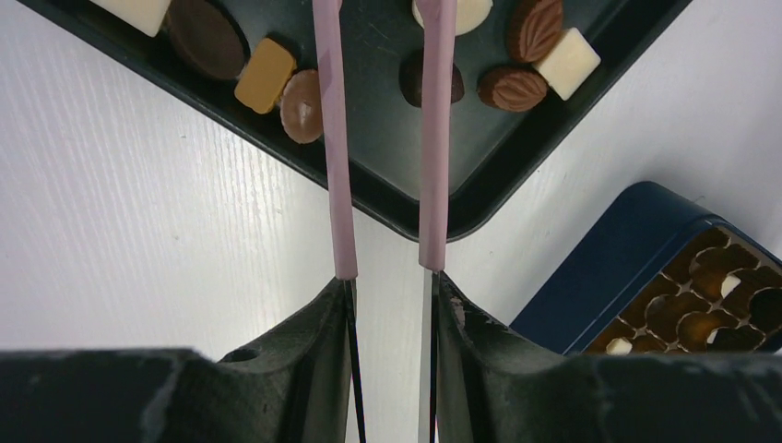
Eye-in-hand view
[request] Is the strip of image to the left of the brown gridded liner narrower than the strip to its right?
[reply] no
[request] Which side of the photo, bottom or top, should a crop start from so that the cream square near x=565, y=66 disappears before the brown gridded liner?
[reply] top
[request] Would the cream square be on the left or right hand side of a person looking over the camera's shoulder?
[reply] right
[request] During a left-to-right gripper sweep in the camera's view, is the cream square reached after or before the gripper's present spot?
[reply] after
